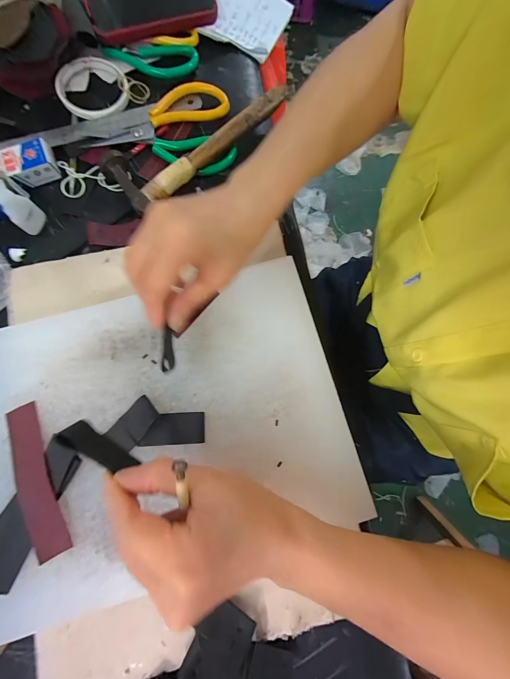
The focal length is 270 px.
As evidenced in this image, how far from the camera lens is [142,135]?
0.338 m

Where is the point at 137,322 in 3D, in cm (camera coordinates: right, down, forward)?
(-11.4, -1.6, 26.2)

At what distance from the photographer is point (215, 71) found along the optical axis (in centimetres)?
37.7

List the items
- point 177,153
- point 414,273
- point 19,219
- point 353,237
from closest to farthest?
1. point 414,273
2. point 19,219
3. point 177,153
4. point 353,237

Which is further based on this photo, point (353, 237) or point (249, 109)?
point (353, 237)

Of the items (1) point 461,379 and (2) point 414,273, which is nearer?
(1) point 461,379

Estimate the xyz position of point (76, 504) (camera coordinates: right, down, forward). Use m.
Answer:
(-0.152, 0.141, 0.231)

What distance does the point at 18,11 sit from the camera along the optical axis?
12.15 inches

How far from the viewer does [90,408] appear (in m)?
0.245

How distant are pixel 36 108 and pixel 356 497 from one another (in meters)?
0.597

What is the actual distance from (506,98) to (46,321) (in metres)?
0.406

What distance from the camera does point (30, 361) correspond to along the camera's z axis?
0.829 feet

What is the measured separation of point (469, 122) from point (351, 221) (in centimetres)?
109.6

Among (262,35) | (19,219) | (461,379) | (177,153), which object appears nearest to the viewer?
(461,379)

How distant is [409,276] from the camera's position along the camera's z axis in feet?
0.828

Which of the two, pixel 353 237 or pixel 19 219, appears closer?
pixel 19 219

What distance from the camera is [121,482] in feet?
0.524

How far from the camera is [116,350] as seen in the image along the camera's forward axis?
0.257 m

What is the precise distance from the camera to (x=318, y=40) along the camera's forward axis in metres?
1.531

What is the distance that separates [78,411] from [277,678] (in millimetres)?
286

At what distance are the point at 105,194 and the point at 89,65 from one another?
19.2cm

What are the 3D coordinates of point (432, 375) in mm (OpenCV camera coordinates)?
(154, 31, 235)

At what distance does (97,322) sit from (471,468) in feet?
1.226
